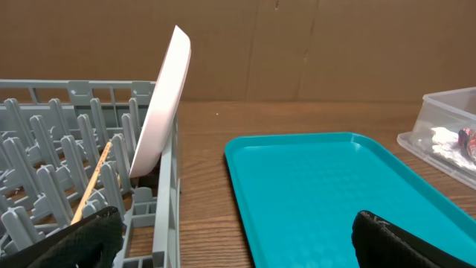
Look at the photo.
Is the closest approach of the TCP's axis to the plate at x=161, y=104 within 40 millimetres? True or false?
False
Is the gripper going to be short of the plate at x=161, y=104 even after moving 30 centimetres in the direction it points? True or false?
False
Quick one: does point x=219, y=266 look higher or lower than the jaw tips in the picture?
Lower
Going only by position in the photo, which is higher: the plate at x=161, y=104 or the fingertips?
The plate at x=161, y=104
